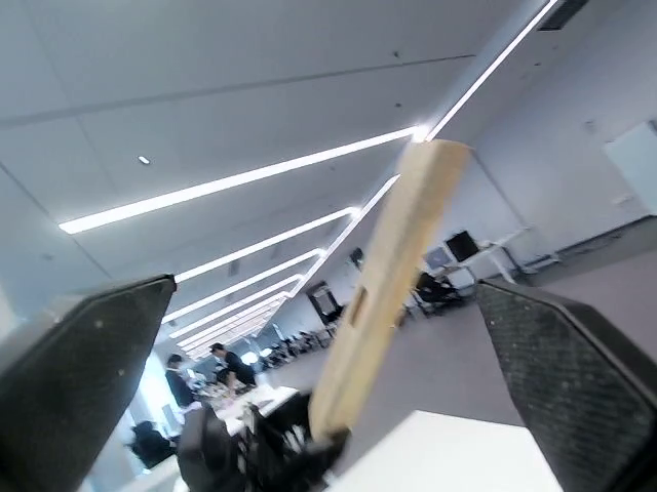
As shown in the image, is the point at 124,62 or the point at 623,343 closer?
the point at 623,343

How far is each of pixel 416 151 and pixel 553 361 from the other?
10.4cm

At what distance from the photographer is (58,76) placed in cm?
152.4

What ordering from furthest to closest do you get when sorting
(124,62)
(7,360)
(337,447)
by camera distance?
(124,62), (337,447), (7,360)

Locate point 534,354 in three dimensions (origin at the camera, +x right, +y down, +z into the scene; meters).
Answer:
(0.047, 0.021, 0.071)

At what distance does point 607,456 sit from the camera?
2.18 inches

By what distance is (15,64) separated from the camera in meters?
1.388

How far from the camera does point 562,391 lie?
0.212 ft

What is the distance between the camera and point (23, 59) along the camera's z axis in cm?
138.8

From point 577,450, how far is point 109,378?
0.319 feet

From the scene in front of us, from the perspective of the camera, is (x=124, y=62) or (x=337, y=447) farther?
(x=124, y=62)

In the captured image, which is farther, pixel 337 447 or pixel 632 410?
pixel 337 447

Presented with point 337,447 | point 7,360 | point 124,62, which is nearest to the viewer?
point 7,360

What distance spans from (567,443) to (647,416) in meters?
0.020

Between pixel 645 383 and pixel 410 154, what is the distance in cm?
12.0

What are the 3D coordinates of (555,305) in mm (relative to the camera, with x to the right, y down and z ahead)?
(49, 9, 66)

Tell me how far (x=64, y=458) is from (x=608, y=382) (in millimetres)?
96

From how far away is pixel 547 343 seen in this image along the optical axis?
68mm

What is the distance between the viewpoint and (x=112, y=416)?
0.068 metres

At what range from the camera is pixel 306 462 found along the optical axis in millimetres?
220

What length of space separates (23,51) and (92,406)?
6.915ft

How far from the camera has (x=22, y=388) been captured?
0.045m

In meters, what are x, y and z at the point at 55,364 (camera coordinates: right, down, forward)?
(-0.045, 0.017, 0.051)
